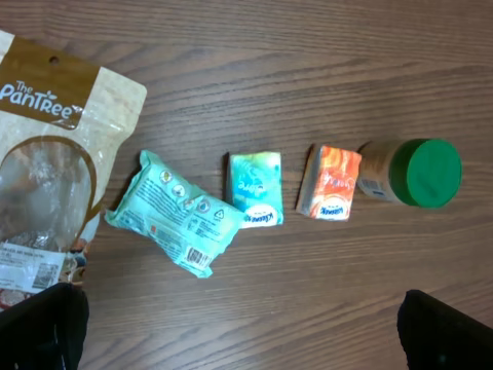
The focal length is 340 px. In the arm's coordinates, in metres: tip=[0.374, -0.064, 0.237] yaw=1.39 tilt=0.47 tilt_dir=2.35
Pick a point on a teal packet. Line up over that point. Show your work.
Teal packet: pixel (168, 210)
Where the gripper would land: (170, 204)
Gap right in the picture ≈ -0.001 m
Gap up in the picture ≈ -0.005 m
Picture right, in the arm's axes = (cos(yaw), sin(yaw)) = (cos(1.39), sin(1.39)) = (0.180, 0.984)
Picture up, in the arm's axes = (-sin(yaw), cos(yaw)) = (-0.984, 0.180)
Move = gap right × picture right + gap up × picture up = -0.001 × (0.180, 0.984) + (-0.005) × (-0.984, 0.180) = (0.005, -0.002) m
New position = tip + move = (0.374, -0.064) + (0.005, -0.002) = (0.379, -0.066) m
Distance to move = √(0.005² + (-0.002)²) = 0.005 m
Lined up before moving (within 0.02 m)? 0.005 < 0.02, so yes
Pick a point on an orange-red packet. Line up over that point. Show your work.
Orange-red packet: pixel (333, 163)
Where the gripper would land: (170, 204)
Gap right in the picture ≈ 0.164 m
Gap up in the picture ≈ 0.038 m
Picture right, in the arm's axes = (cos(yaw), sin(yaw)) = (cos(1.39), sin(1.39)) = (0.180, 0.984)
Picture up, in the arm's axes = (-sin(yaw), cos(yaw)) = (-0.984, 0.180)
Move = gap right × picture right + gap up × picture up = 0.164 × (0.180, 0.984) + 0.038 × (-0.984, 0.180) = (-0.008, 0.168) m
New position = tip + move = (0.374, -0.064) + (-0.008, 0.168) = (0.366, 0.104) m
Distance to move = √((-0.008)² + 0.168²) = 0.168 m
Lined up before moving (within 0.02 m)? 0.168 ≥ 0.02, so no
